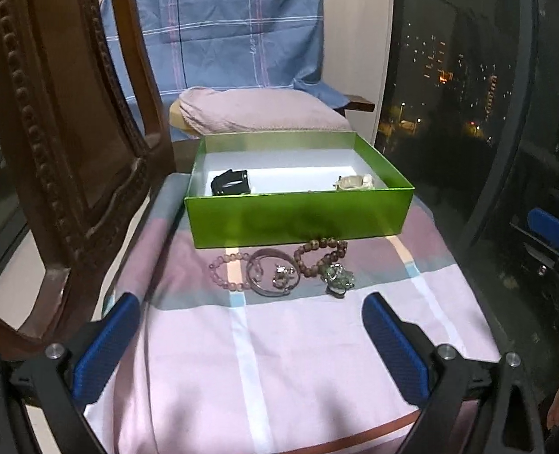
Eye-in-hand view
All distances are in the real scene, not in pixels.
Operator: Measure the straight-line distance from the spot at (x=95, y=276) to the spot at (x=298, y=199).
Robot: The spot at (x=95, y=276) and the spot at (x=298, y=199) sit about 213 mm from each other.
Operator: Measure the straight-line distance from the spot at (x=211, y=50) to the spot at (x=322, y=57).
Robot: The spot at (x=211, y=50) and the spot at (x=322, y=57) sit about 474 mm from each other.
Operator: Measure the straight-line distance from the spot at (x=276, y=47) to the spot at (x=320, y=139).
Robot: The spot at (x=276, y=47) and the spot at (x=320, y=139) sit about 747 mm from each other.
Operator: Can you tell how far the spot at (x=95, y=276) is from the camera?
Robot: From the viewpoint of this photo, the spot at (x=95, y=276) is 178 mm away.
